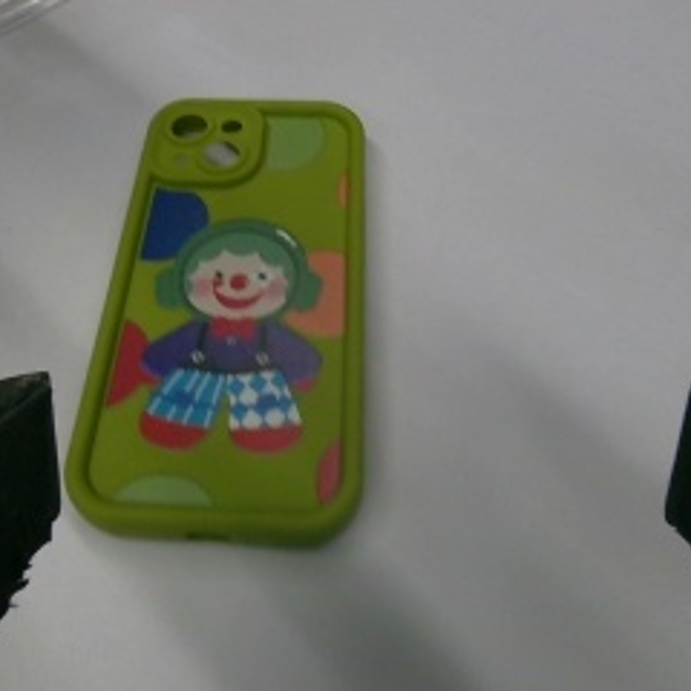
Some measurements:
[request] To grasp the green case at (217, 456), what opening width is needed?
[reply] Approximately 2.9 inches.
